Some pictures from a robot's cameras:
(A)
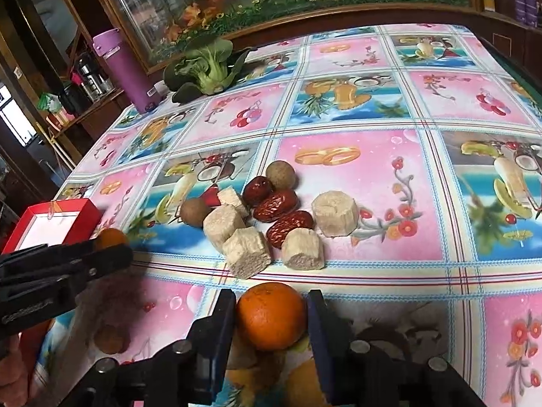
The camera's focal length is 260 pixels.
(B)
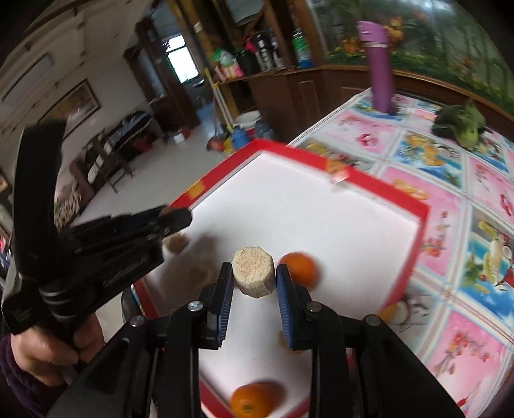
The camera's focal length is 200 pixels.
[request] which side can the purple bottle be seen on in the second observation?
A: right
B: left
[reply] A: right
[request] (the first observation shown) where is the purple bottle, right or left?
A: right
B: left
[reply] B: left
